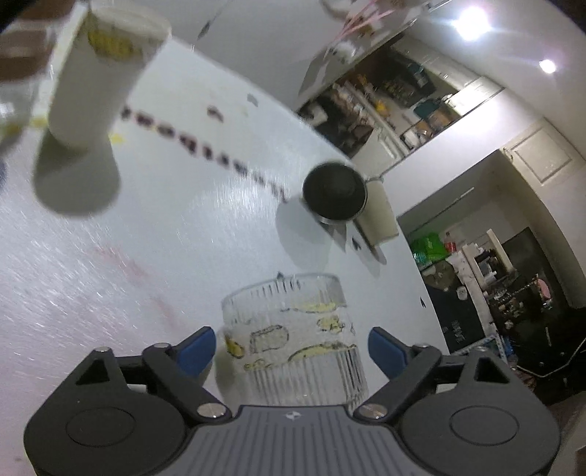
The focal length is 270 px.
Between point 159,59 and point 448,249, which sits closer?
point 159,59

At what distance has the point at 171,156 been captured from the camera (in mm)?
211

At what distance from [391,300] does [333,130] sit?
46.14 inches

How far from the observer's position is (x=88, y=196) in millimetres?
135

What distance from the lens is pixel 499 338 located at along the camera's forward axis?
1146mm

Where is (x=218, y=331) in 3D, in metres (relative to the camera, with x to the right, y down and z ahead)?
(-0.047, 0.041, 0.166)

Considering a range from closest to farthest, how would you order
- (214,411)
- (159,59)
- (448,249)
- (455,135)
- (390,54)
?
(214,411)
(159,59)
(455,135)
(448,249)
(390,54)

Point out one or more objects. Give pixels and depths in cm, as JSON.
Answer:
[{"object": "white cup", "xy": [99, 73], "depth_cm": 9.5}]

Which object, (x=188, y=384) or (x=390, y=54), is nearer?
(x=188, y=384)

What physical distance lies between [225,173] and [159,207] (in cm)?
10.0

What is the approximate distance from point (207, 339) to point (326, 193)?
0.261m

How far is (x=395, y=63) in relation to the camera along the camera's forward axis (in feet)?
7.651

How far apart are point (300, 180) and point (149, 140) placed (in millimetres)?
233

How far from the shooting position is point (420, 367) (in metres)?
0.078

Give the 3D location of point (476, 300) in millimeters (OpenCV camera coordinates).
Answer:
(1092, 192, 1353)

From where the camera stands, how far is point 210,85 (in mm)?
344

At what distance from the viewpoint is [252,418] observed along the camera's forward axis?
0.058 meters

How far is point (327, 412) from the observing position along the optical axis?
60 millimetres
